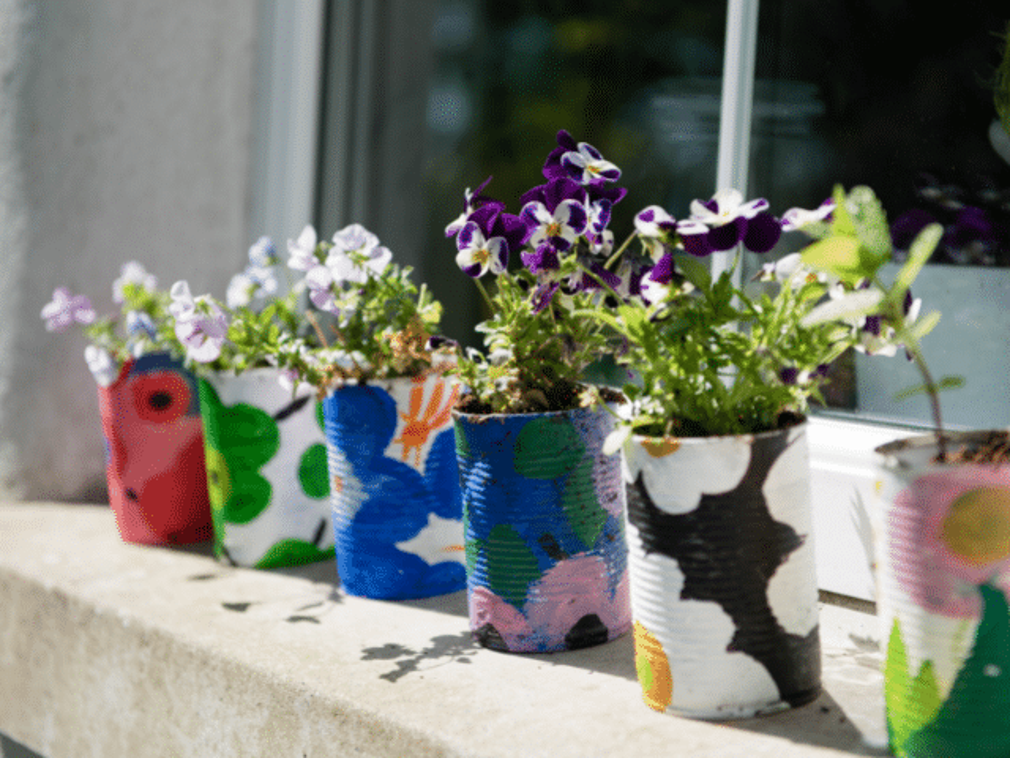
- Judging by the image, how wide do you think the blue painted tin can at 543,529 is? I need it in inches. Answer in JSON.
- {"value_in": 2.8}
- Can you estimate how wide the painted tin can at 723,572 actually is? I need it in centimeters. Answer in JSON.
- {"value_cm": 7.1}
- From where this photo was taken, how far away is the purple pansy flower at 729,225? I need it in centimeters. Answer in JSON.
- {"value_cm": 61.4}
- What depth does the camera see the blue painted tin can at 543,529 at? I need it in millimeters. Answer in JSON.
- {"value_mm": 697}
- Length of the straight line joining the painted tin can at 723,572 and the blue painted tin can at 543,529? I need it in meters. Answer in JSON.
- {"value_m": 0.107}
